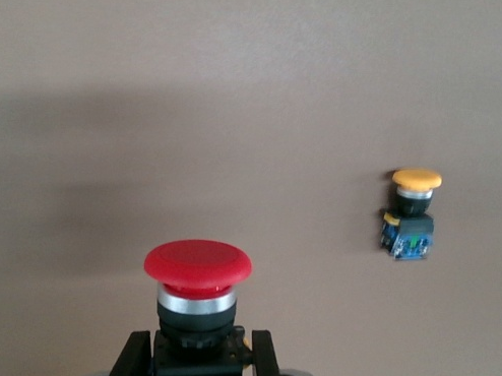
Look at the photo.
front-most of the red-capped button seen at x=197, y=269, the yellow button seen at x=414, y=180 - The red-capped button
the red-capped button seen at x=197, y=269 physical width - 0.038 m
